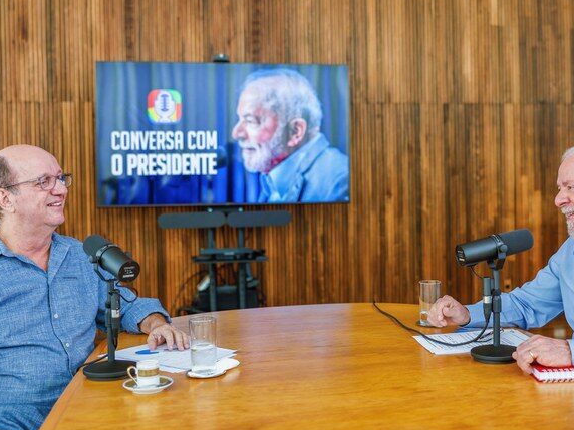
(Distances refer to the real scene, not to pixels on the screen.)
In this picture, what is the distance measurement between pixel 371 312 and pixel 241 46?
2707mm

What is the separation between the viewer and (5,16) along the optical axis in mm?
4444

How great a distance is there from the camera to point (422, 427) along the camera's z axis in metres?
1.30

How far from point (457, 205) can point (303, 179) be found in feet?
3.86

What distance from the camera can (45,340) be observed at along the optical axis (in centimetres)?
199

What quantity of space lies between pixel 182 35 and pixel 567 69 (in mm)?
2761

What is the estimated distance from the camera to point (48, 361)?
1975 mm

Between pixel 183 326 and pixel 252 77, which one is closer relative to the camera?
pixel 183 326

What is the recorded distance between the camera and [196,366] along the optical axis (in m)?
1.70

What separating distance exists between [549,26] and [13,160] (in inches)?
160

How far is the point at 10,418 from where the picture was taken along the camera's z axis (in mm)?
1866

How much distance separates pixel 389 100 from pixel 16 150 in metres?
3.09

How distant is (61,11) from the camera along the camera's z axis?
14.7ft

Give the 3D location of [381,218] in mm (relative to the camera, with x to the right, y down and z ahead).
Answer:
(662, 21, 4808)

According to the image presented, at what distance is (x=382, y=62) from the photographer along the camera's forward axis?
4.76 meters

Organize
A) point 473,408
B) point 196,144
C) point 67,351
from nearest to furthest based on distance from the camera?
1. point 473,408
2. point 67,351
3. point 196,144

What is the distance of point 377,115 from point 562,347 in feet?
10.8

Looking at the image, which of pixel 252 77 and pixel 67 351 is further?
pixel 252 77

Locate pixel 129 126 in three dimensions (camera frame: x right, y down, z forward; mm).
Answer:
(-970, -547, 4335)

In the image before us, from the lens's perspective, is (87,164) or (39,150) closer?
(39,150)

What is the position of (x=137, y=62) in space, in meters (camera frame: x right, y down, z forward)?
(-0.92, -0.94, 4.32)

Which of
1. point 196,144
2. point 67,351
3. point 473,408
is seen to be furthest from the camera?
point 196,144

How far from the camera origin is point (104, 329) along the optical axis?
2.31 meters
